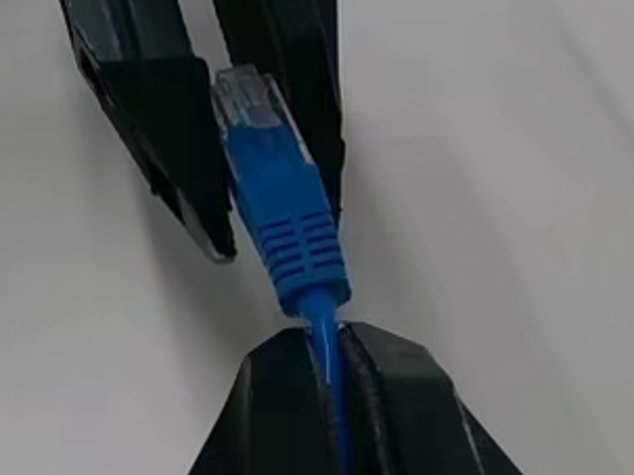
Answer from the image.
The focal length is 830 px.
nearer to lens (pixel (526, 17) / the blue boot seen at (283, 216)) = blue boot seen at (283, 216)
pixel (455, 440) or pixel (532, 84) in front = pixel (455, 440)
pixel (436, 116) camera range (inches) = 9
